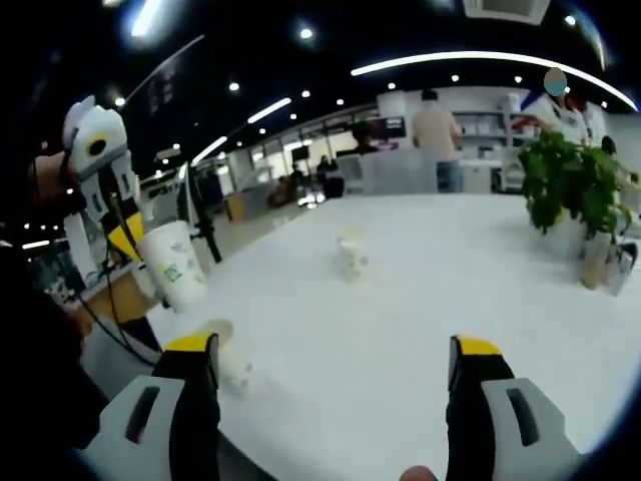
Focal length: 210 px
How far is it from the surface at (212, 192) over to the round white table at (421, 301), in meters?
roughly 6.245 m

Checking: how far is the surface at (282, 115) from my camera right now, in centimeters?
It's roughly 523.5 cm from the lens.

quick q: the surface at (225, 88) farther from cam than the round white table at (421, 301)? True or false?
true

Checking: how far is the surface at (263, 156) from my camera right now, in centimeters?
I'd estimate 569.1 cm.

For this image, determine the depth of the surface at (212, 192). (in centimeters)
Its depth is about 525.5 cm.

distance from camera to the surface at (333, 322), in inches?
I'd estimate 13.8 in.

